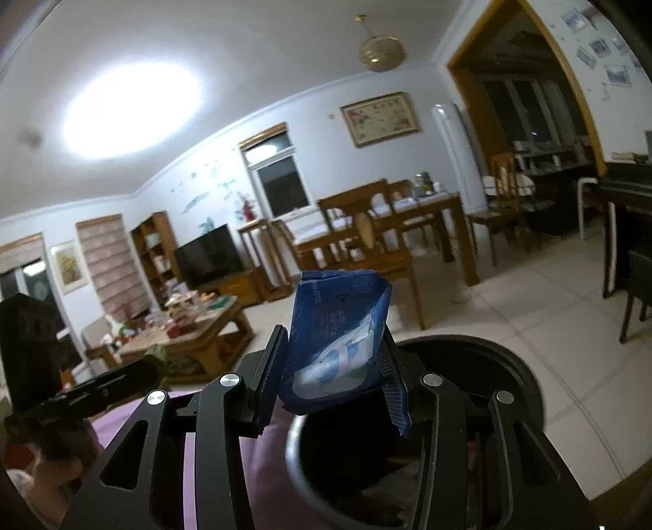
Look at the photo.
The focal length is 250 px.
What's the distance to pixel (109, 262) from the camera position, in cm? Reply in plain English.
310 cm, roughly.
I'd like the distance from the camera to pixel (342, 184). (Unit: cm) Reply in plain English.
I'd estimate 338 cm.
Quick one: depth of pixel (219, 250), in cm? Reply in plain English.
Pixel (219, 250) sits about 347 cm away.
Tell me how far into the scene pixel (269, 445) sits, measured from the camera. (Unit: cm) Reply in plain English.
The depth is 28 cm.
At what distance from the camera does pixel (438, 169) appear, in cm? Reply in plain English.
Somewhere near 309 cm.
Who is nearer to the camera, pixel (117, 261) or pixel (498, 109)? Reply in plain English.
Pixel (498, 109), it seems.
